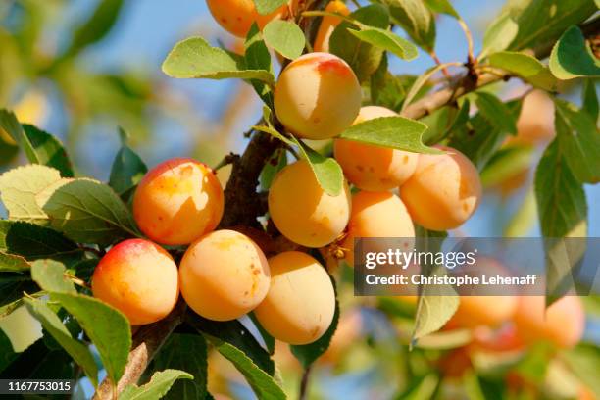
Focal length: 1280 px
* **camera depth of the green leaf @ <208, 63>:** 34 cm
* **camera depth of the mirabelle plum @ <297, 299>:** 35 cm
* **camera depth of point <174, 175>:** 35 cm
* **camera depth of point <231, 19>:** 39 cm
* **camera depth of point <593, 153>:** 42 cm
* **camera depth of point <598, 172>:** 42 cm
